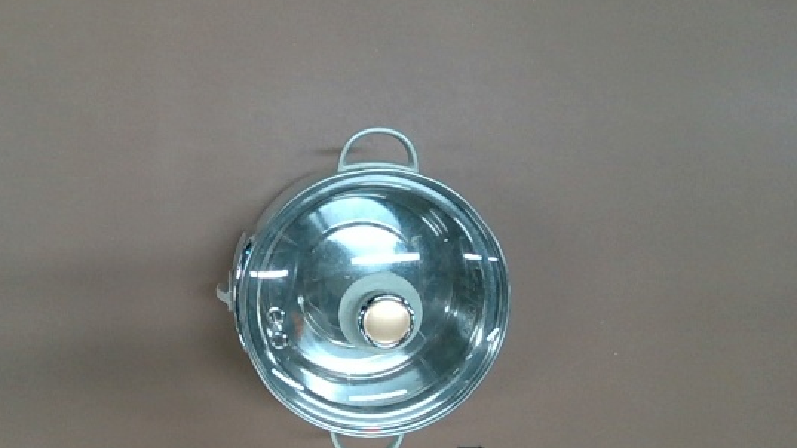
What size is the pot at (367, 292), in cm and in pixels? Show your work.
Real span ≈ 24.1 cm
Opposite edges: (266, 386), (476, 211)
Span in pixels = √((476 - 266)² + (386 - 211)²) = 273 px
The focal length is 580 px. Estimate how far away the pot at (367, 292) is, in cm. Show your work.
Depth = focal length × real span / span in pixels = 580 × 24.1 / 273 = 51.2 cm
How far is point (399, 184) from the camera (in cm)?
51.2
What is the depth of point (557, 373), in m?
0.664
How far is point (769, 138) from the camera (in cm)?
64.9
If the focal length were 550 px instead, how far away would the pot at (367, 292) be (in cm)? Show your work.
Depth = focal length × real span / span in pixels = 550 × 24.1 / 273 = 48.6 cm
